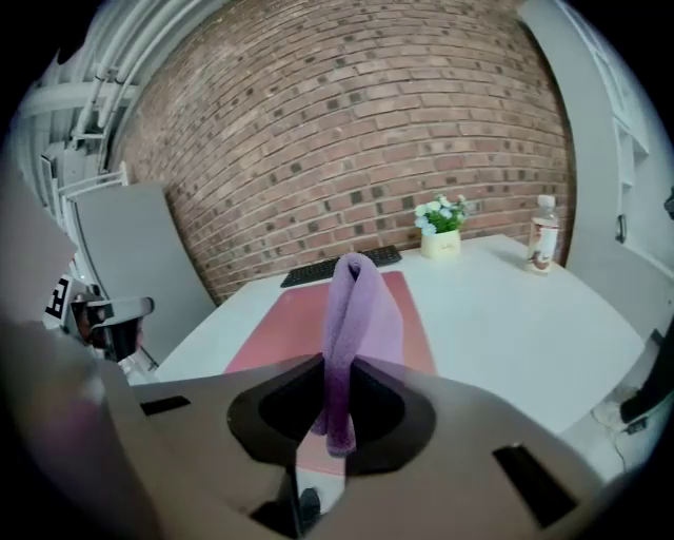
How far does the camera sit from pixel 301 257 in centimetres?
68.8

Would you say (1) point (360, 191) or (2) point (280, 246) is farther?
(2) point (280, 246)

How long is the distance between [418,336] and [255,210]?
28.65 inches

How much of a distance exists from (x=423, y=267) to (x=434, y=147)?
0.43 m

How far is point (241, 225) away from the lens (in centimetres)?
65.6

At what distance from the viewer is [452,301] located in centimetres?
28.1

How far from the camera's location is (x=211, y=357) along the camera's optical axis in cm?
32.1

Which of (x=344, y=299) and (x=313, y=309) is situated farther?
(x=313, y=309)

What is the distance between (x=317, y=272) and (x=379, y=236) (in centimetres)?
27.6

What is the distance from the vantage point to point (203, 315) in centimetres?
75.8

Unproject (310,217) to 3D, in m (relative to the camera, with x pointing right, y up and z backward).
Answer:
(-0.108, 0.227, -0.602)

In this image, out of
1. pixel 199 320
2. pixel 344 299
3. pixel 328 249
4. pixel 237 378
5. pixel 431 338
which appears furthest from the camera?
pixel 199 320

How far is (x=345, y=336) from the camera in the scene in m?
0.09

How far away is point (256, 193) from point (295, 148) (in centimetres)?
24.4

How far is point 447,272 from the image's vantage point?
0.37m

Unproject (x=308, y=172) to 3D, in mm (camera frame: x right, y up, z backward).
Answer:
(-108, 379, -521)

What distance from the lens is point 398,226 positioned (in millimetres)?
564
